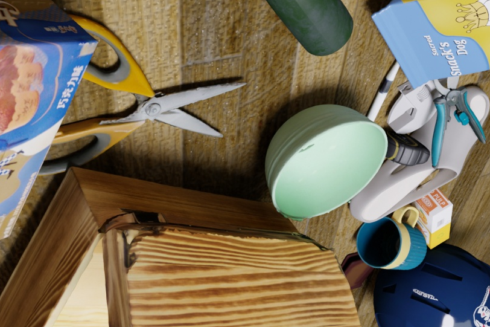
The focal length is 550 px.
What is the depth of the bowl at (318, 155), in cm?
64.5
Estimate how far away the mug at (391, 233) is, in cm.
92.5
